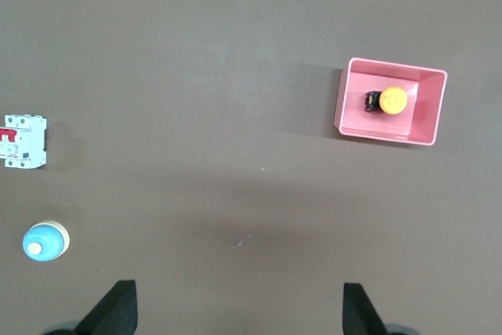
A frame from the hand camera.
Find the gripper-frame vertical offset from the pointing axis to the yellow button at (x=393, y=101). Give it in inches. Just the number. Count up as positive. 4.3
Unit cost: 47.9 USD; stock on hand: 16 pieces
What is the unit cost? The unit cost is 47.9 USD.
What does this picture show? A gripper's dark fingers reach over a grey-brown surface holding a pink tray with a yellow and black part inside, a white circuit breaker with a red switch, and a blue and white round object.
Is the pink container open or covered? The pink container is open.
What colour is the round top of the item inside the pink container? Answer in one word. Yellow
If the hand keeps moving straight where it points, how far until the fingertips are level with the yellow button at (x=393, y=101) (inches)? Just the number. 13.1
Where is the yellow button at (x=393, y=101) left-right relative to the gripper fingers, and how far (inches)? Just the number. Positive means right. 7.5
